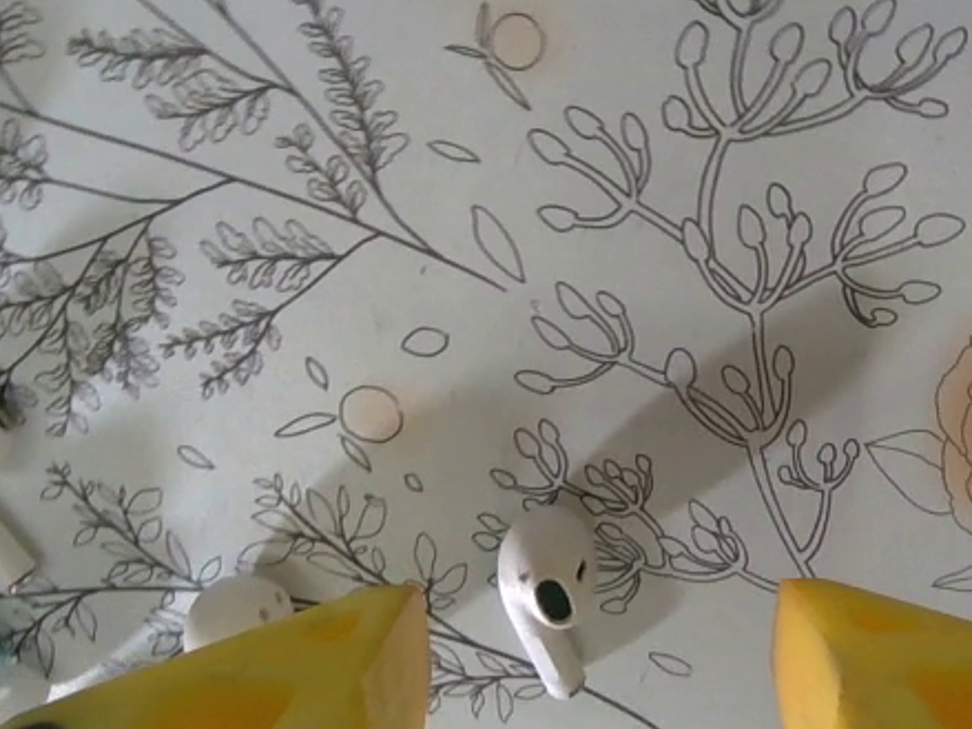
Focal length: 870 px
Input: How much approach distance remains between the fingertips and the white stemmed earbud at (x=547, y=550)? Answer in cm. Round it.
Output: approx. 2 centimeters
